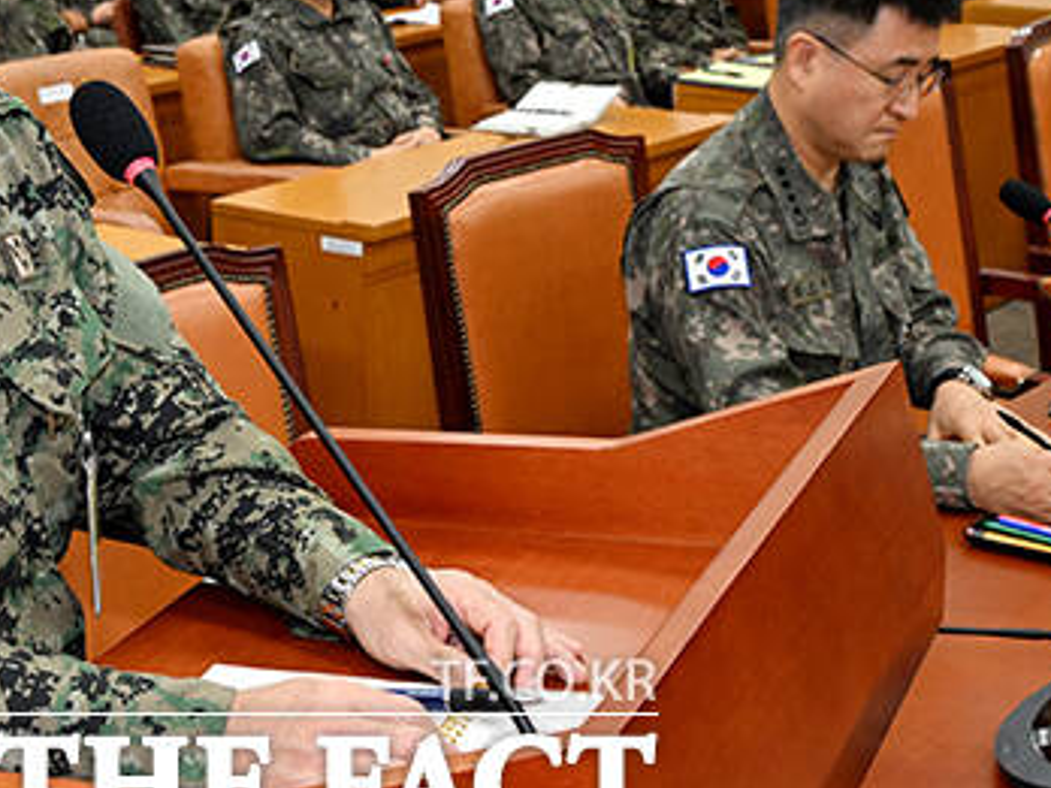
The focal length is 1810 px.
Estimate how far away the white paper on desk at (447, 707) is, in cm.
91.4
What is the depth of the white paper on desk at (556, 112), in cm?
394.3
